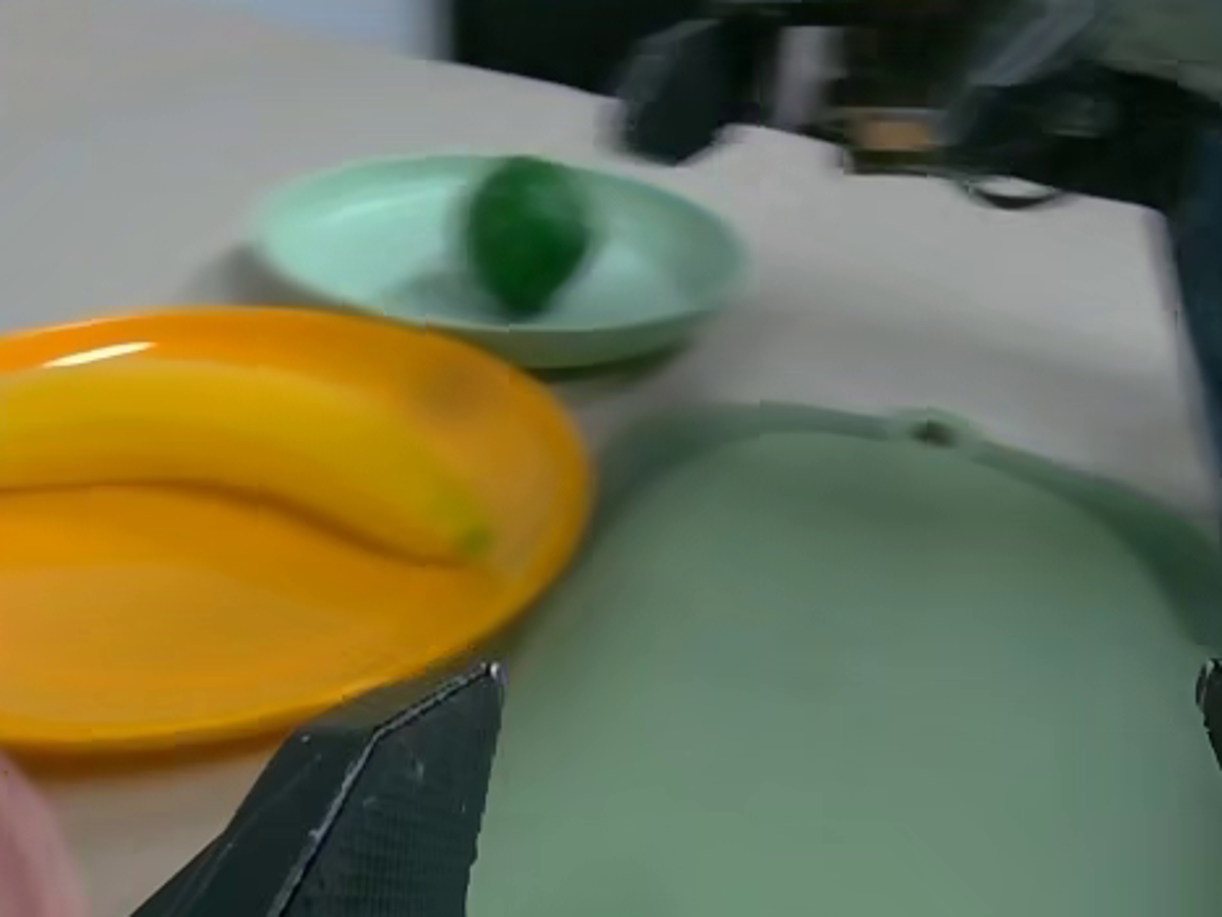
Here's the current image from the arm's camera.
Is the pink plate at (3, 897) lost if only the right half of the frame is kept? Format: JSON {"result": "yes"}
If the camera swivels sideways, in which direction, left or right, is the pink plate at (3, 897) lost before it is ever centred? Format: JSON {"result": "right"}
